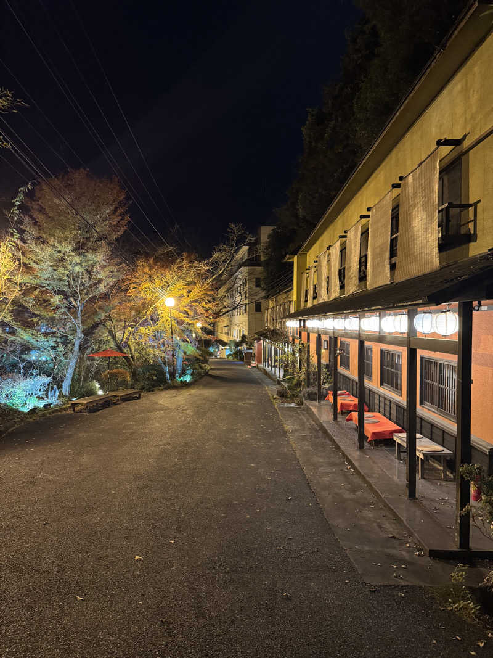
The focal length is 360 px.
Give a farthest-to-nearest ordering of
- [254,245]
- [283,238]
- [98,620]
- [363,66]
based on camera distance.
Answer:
[254,245] → [283,238] → [363,66] → [98,620]

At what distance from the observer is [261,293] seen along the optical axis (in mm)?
46812

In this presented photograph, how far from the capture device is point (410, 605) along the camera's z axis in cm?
376

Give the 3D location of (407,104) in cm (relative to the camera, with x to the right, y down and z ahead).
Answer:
(355, -495, 785)

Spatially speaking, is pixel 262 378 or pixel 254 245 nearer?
pixel 262 378

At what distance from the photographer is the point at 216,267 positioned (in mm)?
28406

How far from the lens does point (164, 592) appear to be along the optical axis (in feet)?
13.0

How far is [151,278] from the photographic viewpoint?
22.4 metres

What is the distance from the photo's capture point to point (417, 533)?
4.92 m

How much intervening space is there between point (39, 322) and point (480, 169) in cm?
2069

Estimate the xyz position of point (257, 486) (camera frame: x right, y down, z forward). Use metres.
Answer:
(0.22, 3.11, 7.00)

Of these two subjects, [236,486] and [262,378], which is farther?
[262,378]

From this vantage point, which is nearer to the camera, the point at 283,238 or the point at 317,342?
the point at 317,342

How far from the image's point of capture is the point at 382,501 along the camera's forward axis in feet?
20.3

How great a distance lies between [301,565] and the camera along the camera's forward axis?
14.7 feet

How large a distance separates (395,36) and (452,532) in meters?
19.6

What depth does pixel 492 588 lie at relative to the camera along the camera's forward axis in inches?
142

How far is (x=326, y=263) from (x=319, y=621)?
1340 centimetres

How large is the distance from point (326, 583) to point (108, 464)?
5774 mm

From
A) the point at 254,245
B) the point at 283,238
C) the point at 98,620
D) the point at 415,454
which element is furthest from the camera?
the point at 254,245

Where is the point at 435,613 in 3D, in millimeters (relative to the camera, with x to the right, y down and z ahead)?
(1941, 2916, 3639)

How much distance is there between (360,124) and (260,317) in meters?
29.9

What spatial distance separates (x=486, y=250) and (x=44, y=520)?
8279 millimetres
